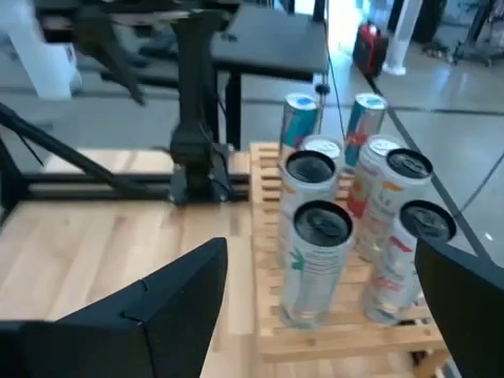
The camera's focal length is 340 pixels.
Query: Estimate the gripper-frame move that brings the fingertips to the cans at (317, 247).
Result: Right by 0.010m; down by 0.086m; forward by 0.150m
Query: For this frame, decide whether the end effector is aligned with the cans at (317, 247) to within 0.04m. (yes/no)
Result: No
